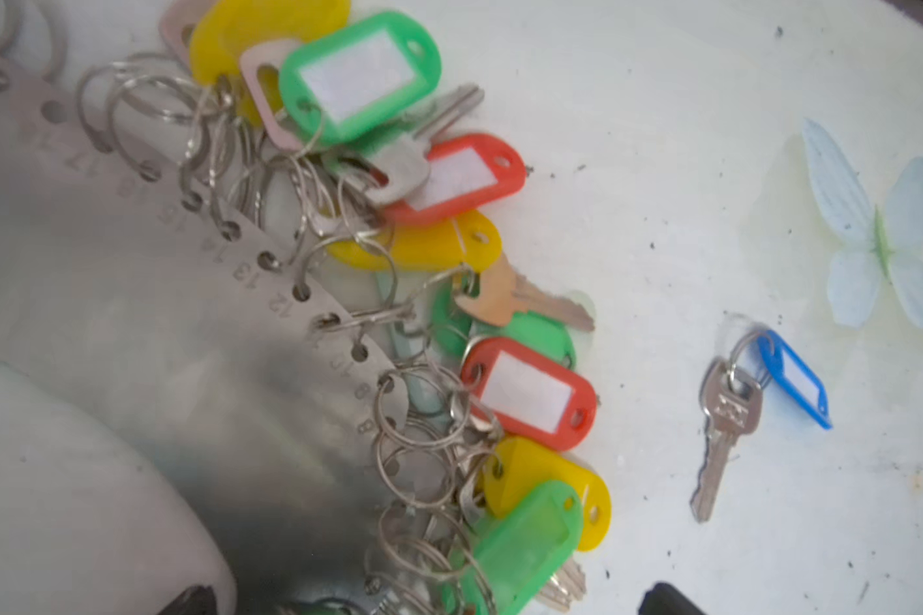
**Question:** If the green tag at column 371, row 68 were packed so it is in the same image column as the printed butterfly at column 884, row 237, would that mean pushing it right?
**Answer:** yes

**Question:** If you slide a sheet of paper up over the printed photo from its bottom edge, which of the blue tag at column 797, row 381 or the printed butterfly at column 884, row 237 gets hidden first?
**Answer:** the blue tag

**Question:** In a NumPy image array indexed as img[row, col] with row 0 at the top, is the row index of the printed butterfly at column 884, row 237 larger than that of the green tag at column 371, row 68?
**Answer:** yes

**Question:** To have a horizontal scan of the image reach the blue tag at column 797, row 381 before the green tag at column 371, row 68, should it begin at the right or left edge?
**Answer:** right

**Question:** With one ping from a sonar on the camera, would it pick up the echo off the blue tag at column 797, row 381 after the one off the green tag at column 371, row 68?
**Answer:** yes

